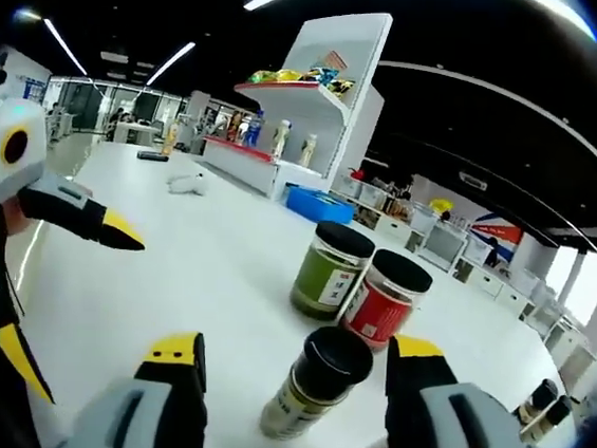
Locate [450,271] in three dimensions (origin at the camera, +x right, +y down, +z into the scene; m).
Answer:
(1.522, 0.459, 1.817)

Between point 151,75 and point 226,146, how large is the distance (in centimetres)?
634.1

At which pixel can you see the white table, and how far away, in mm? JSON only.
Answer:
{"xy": [202, 273], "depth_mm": 300}

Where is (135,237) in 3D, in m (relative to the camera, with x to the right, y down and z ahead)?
(-0.143, 0.011, 0.158)

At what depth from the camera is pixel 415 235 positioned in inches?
84.15

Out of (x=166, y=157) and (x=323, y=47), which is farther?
(x=323, y=47)

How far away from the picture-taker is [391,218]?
227.2 centimetres

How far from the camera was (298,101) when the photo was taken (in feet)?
3.385

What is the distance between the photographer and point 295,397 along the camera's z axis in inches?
4.09

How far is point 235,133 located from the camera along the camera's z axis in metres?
1.231

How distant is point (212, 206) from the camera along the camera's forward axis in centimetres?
58.9

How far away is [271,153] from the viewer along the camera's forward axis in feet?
3.153

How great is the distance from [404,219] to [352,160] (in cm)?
132.8

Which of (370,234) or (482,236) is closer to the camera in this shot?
(370,234)

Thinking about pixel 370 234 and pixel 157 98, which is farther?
pixel 157 98

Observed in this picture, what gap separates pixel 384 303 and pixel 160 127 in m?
7.054

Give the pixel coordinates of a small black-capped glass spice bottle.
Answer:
[317, 384]

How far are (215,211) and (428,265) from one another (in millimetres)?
858

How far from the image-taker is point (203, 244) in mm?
378
